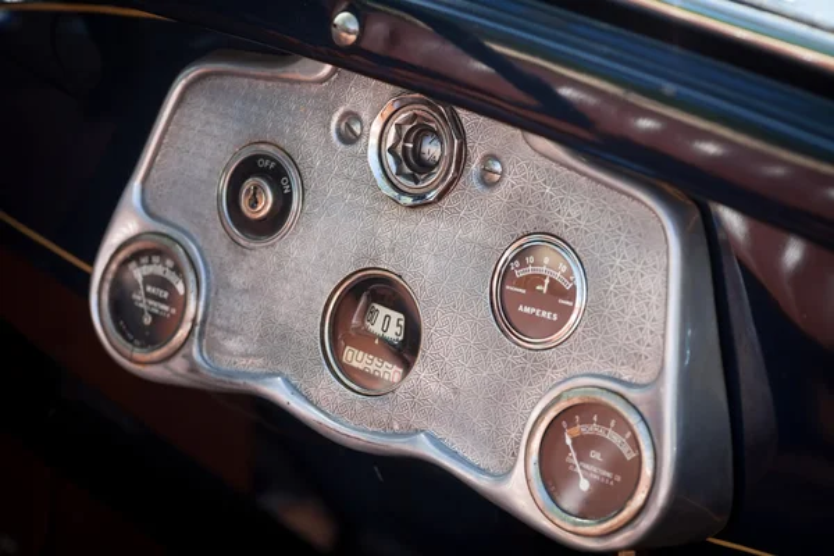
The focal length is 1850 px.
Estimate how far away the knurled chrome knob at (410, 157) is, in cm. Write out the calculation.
Endpoints: (416, 94), (416, 206)
Physical size: about 4.7 cm
Size in the image = 206 - 94 = 112 px
Distance from the camera = focal length * physical size / size in the image = 1850 * 4.7 / 112 = 77.6 cm
